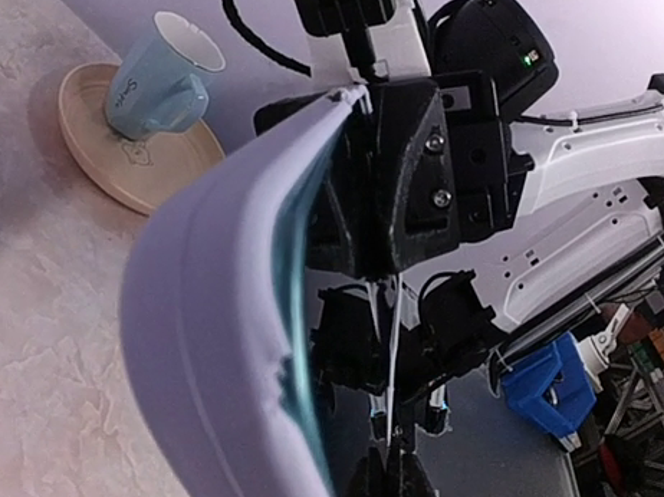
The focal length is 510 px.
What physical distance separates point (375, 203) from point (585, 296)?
707mm

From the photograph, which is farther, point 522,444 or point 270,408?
point 522,444

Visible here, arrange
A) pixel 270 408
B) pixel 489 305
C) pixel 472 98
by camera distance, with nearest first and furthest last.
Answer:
pixel 270 408, pixel 472 98, pixel 489 305

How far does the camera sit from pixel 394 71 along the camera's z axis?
202 millimetres

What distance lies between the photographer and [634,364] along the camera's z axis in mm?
3408

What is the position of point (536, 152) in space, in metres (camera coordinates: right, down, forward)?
(0.134, -0.062, 0.311)

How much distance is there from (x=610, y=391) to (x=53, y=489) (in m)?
4.089

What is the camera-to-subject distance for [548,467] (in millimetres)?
754

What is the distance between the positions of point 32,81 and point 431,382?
0.507 meters

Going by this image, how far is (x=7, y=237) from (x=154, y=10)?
419mm

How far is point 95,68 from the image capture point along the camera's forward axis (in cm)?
44.5

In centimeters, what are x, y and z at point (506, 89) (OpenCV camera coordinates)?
(9.3, -8.4, 25.0)

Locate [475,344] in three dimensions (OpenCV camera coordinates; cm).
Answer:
(14.2, 9.6, 49.0)

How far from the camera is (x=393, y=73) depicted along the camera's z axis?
0.203m

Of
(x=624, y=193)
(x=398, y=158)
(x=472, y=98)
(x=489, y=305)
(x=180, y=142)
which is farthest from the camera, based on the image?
(x=180, y=142)

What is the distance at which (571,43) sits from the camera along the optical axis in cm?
55.4

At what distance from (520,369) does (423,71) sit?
2.301 ft

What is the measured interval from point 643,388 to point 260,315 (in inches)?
163.61

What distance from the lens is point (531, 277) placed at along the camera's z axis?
472 millimetres

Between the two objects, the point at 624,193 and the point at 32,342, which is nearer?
the point at 32,342

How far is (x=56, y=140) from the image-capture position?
0.391 m

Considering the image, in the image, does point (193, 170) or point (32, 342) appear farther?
point (193, 170)

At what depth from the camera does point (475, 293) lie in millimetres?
497
